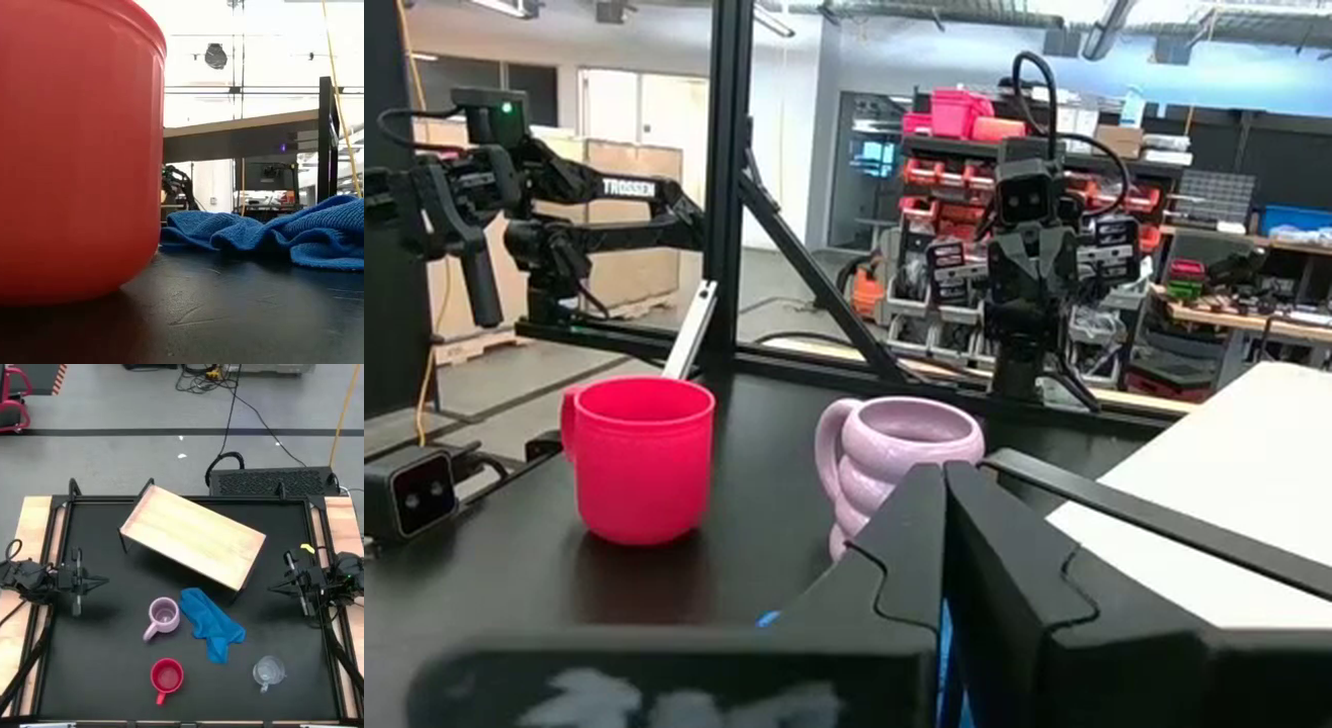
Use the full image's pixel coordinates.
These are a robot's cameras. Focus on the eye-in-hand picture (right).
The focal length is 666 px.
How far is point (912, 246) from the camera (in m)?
2.208
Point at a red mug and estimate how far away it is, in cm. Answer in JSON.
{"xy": [642, 454], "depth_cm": 40.1}
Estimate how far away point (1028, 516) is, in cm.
8.2
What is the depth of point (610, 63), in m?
4.446
